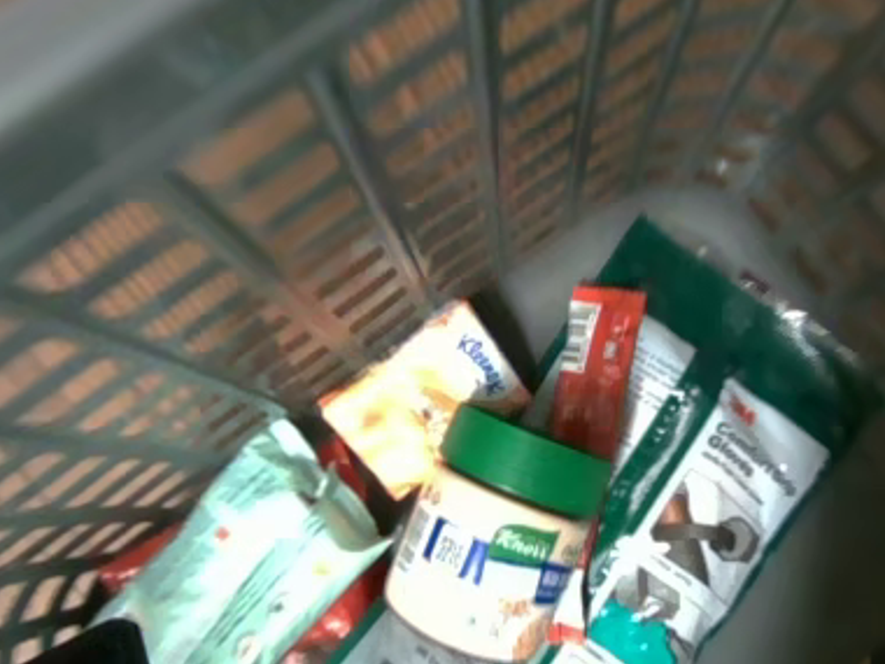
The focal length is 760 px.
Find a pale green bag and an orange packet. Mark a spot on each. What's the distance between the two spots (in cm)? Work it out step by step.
Pale green bag: at (234, 588), depth ≈ 29.0 cm
Orange packet: at (418, 399), depth ≈ 31.6 cm
Gap in the image plane ≈ 9.9 cm
Depth gap = 31.6 - 29.0 = 2.6 cm
Distance = sqrt(gap in the image plane^2 + depth gap^2) = sqrt(9.9^2 + 2.6^2) = 10.2 cm
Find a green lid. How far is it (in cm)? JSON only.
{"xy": [527, 462], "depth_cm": 26.4}
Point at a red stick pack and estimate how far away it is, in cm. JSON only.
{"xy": [597, 350], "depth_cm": 33.1}
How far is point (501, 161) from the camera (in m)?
0.23
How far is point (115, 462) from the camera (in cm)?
24.1
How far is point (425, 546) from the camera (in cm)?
27.2
